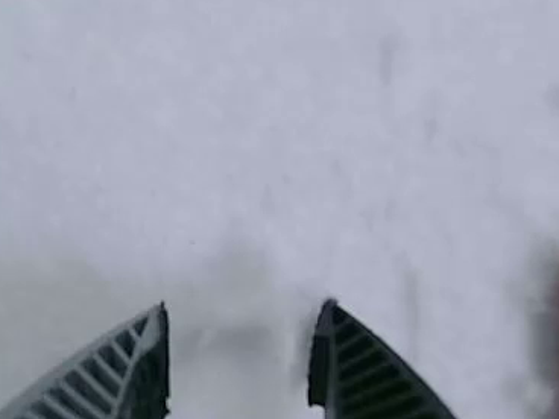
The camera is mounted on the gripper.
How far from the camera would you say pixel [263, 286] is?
14 centimeters
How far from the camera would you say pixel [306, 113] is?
14 centimeters
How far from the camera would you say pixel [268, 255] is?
14 centimeters
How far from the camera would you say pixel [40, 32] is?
13 centimeters
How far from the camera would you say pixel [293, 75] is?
14 centimeters
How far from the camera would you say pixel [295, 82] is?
14 centimeters
